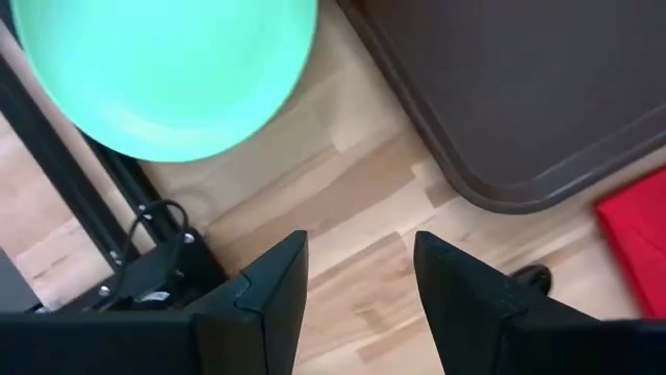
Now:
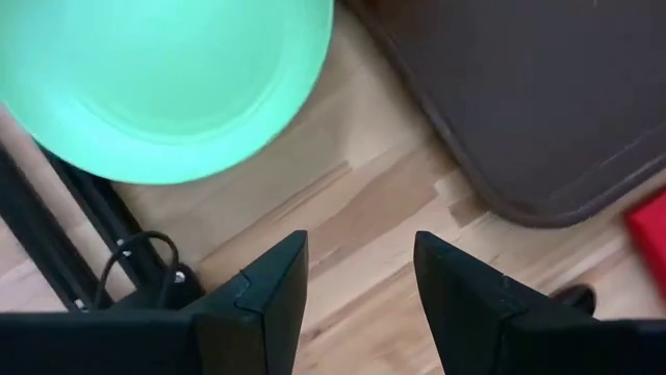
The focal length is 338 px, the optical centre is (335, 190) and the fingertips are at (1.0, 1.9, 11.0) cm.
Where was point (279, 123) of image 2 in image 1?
[272, 108]
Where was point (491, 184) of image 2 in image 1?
[465, 174]
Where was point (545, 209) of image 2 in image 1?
[515, 196]
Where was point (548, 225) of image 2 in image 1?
[518, 211]
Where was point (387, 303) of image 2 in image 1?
[366, 269]
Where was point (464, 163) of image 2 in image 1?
[439, 153]
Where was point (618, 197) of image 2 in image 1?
[586, 187]
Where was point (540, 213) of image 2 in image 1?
[510, 199]
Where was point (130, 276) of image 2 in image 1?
[150, 234]
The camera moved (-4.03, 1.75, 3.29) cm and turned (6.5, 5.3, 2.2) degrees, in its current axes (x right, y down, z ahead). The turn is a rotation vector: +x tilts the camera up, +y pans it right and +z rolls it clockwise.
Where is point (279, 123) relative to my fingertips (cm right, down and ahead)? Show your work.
Same point in image 1: (272, 108)
Lens distortion: small
Without the rotation = (272, 108) rotated by (-6.5, -5.3, -2.2) degrees = (238, 149)
Disparity in x = 238 - 279 = -41 px
Pixels from centre = 238 - 335 = -97 px
Depth = (focal length * move right - pixels from centre * move ahead) / disparity = (338 * (-4.03) - (-97) * 3.29) / (-41) = (-1362.14 - (-319.13)) / (-41) = -1043.01 / (-41) = 25.4 cm
Right of the camera = (x - centre x) * depth / focal length = (279 - 335) * 25.4 / 338 = -4.2 cm
Down from the camera = (y - centre y) * depth / focal length = (123 - 190) * 25.4 / 338 = -5.0 cm
From the fingertips = (right, down, depth) - fingertips = (-4.2, -5.0, 25.4) - (1.0, 1.9, 11.0) = (-5.2, -6.9, 14.4) cm
Between the fingers? no
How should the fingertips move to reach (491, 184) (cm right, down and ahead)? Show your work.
Same point in image 1: (465, 174)
Lens distortion: small
Without the rotation = (465, 174) rotated by (-6.5, -5.3, -2.2) degrees = (430, 208)
Disparity in x = 430 - 491 = -61 px
Pixels from centre = 430 - 335 = 95 px
Depth = (focal length * move right - pixels from centre * move ahead) / disparity = (338 * (-4.03) - 95 * 3.29) / (-61) = (-1362.14 - 312.55) / (-61) = -1674.69 / (-61) = 27.5 cm
Right of the camera ~ 12.8 cm
Down from the camera ~ -0.5 cm
From the fingertips = (right, down, depth) - fingertips = (12.8, -0.5, 27.5) - (1.0, 1.9, 11.0) = (11.8, -2.4, 16.5) cm
Between the fingers? no
